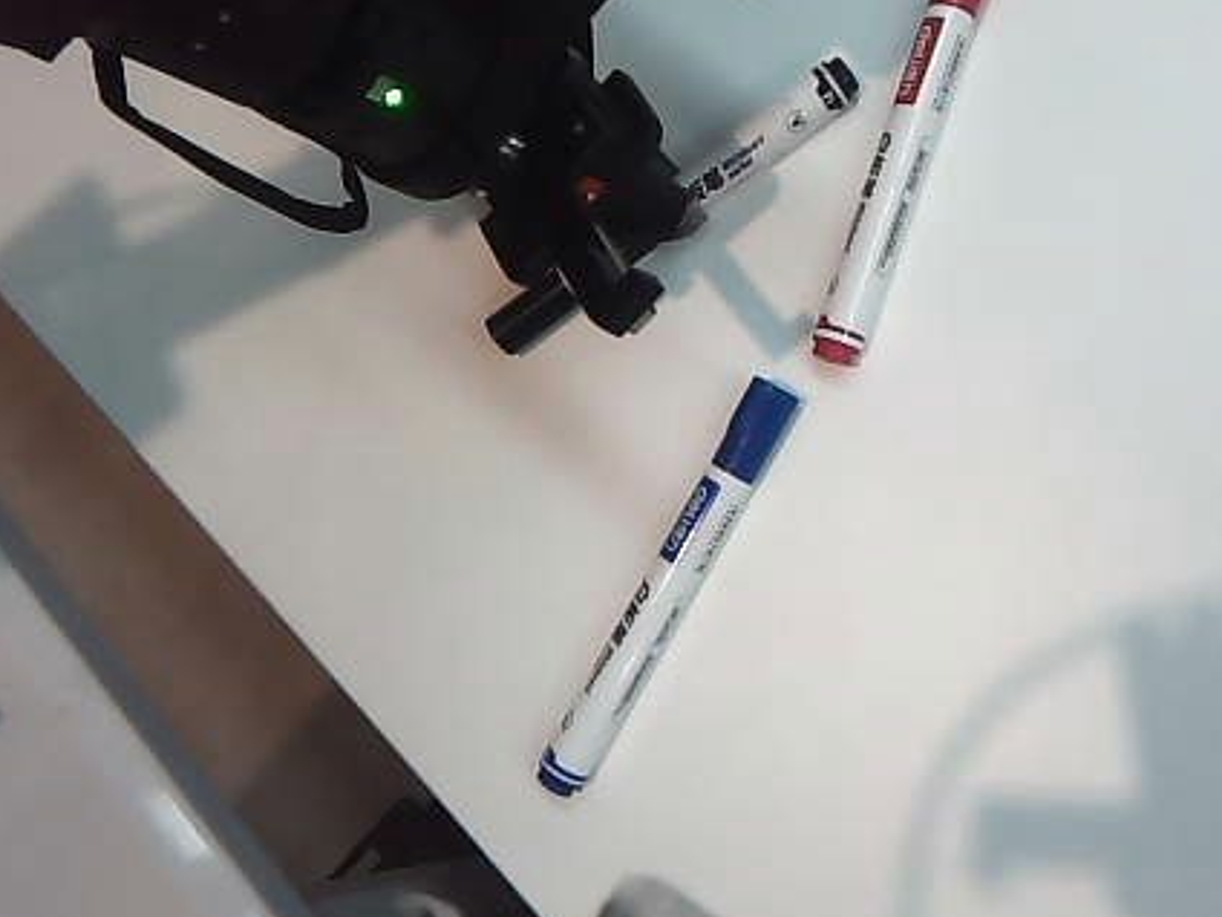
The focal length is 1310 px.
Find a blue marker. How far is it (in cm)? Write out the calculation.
Pixel: (765, 413)
Edge pixels: (553, 792), (782, 385)
Size in the image = √((782 - 553)² + (792 - 385)²) = 467 px
True size ≈ 14.5 cm
Depth = focal length × true size / size in the image = 1310 × 14.5 / 467 = 40.7 cm
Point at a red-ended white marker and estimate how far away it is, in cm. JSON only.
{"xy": [926, 90], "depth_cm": 39.9}
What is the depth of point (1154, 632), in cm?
36.9
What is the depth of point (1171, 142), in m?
0.386
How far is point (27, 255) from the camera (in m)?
0.522
